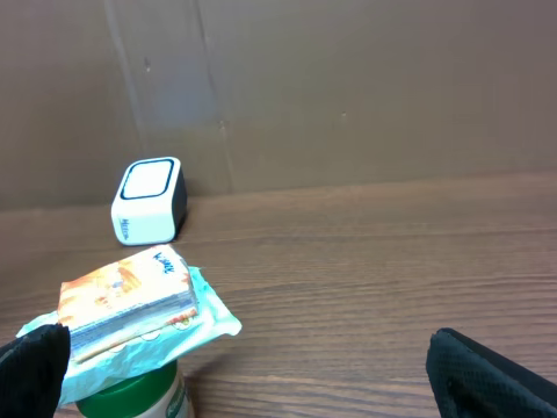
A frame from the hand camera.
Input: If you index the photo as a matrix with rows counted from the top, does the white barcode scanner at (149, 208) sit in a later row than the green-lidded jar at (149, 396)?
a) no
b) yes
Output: a)
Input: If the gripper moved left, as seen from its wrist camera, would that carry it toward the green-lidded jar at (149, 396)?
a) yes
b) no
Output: a)
